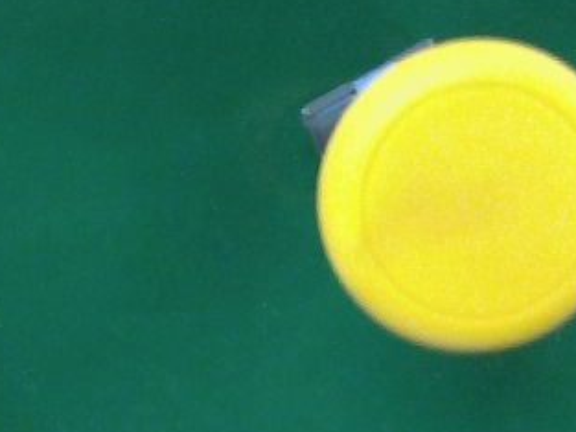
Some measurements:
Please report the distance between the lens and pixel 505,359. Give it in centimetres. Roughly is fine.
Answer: Its depth is about 18 centimetres.
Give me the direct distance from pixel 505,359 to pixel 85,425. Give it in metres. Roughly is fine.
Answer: The distance is about 0.09 metres.
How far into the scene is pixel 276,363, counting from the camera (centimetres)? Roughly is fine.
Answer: Looks like 18 centimetres.
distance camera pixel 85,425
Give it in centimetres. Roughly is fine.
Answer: About 18 centimetres.
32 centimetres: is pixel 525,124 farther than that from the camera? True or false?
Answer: False
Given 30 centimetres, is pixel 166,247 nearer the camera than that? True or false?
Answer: True
